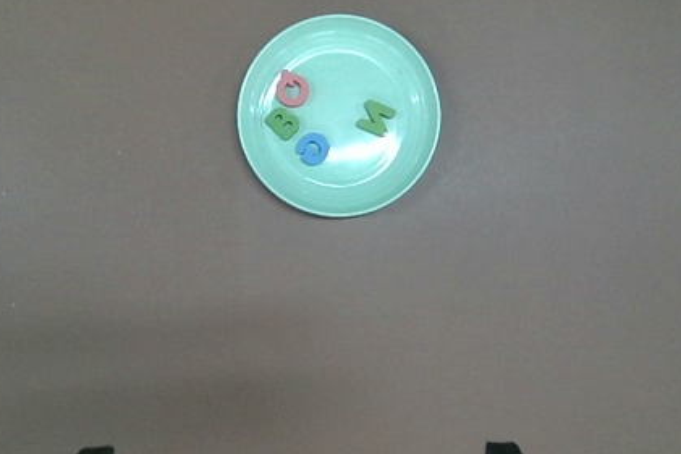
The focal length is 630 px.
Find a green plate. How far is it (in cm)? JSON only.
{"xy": [343, 151], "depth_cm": 63.0}
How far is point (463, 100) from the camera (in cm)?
63.7
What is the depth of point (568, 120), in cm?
63.8
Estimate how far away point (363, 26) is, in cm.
61.8
